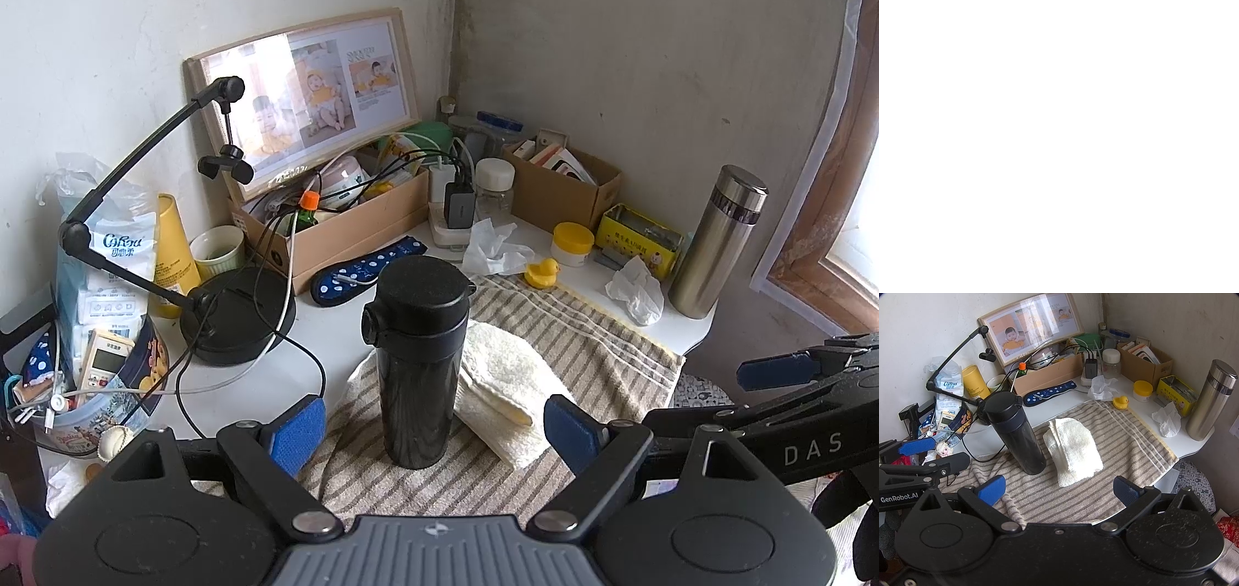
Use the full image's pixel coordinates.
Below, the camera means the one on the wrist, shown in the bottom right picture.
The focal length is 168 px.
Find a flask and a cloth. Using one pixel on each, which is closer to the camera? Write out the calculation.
Flask: at (1016, 430), depth ≈ 27.8 cm
Cloth: at (1074, 448), depth ≈ 37.5 cm
Comparison: 27.8 < 37.5
Closer: flask
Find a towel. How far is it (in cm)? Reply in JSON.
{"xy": [1126, 441], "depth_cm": 41.5}
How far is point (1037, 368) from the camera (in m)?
0.577
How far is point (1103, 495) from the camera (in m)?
0.343
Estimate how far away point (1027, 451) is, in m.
0.328
